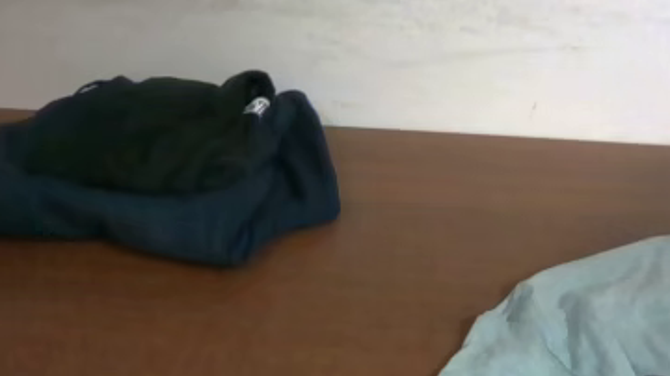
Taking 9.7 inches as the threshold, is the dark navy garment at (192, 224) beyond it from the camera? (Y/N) Y
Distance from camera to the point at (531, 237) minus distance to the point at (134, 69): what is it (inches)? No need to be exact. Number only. -7
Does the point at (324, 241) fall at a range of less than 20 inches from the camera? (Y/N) Y
